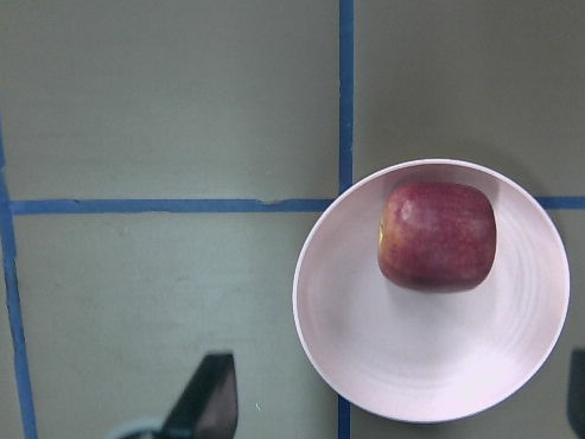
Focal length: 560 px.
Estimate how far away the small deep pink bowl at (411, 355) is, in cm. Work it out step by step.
Actual span ≈ 19.7 cm
Edges: (293, 290), (568, 290)
Span in pixels = 568 − 293 = 275 px
Distance from the camera = focal length × actual span ÷ span in pixels = 560 × 19.7 ÷ 275 = 40.1 cm
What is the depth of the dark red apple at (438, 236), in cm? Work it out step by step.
Actual span ≈ 7.0 cm
Edges: (380, 236), (495, 236)
Span in pixels = 495 − 380 = 115 px
Distance from the camera = focal length × actual span ÷ span in pixels = 560 × 7.0 ÷ 115 = 34.1 cm
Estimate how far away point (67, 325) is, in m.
0.411
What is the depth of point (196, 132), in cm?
38.7
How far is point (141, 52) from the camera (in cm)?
37.3
